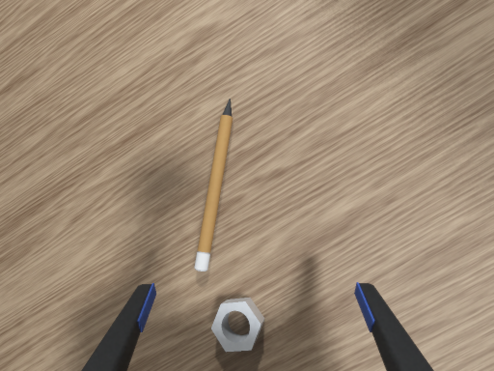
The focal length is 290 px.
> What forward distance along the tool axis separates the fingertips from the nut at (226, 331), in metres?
The nut at (226, 331) is 0.022 m ahead.
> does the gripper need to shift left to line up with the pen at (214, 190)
yes
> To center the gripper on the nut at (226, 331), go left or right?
My answer: left.
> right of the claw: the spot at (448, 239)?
yes
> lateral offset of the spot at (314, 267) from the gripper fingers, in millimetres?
36 mm right, roughly.
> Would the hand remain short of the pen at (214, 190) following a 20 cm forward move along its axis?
no
